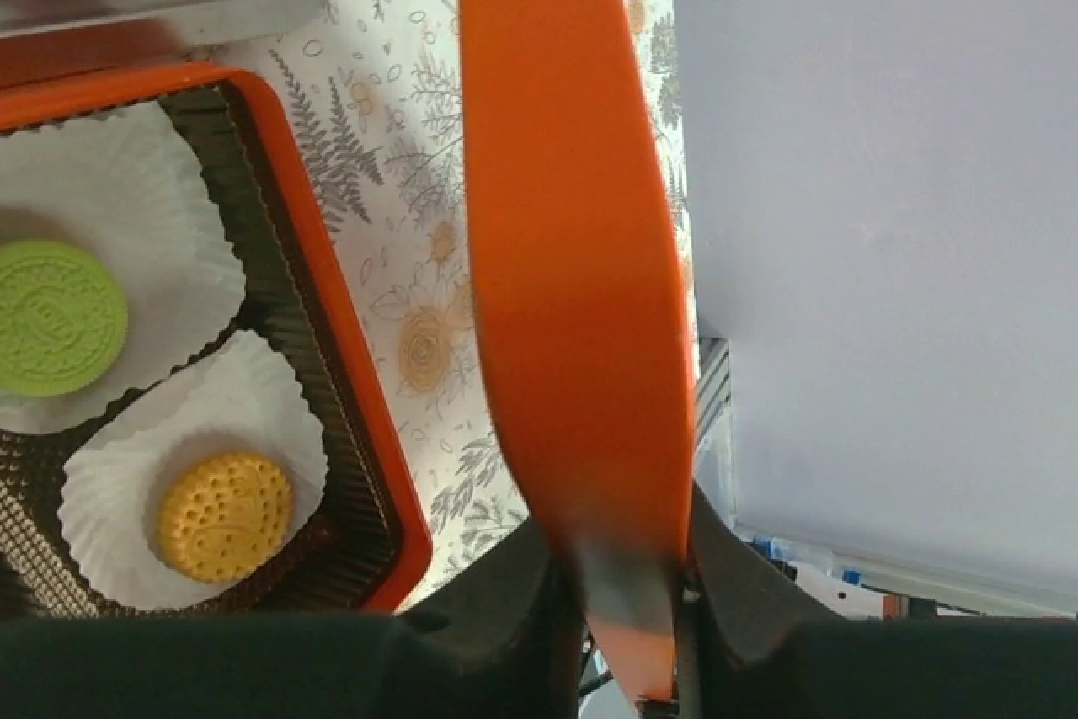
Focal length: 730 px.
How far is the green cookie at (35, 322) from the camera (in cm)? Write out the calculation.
Real size ≈ 4.3 cm
Edges: (35, 241), (35, 396)
Size in pixels = 396 − 241 = 155 px
Distance from the camera = focal length × real size ÷ size in pixels = 730 × 4.3 ÷ 155 = 20.3 cm
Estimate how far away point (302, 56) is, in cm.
28.1
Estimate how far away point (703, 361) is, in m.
0.816
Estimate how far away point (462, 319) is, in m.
0.396
